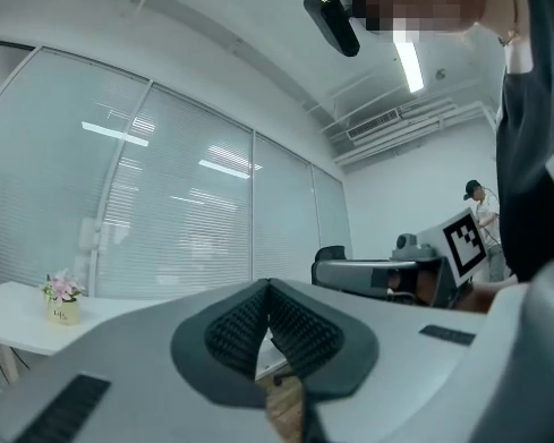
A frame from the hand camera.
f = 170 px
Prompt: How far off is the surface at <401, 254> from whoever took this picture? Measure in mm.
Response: Around 193 mm

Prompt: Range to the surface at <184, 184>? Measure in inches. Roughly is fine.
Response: Around 43 in

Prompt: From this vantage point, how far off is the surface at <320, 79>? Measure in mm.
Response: Around 1932 mm

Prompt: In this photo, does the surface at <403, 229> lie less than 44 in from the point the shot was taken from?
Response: No

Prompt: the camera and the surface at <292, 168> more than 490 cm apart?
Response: No

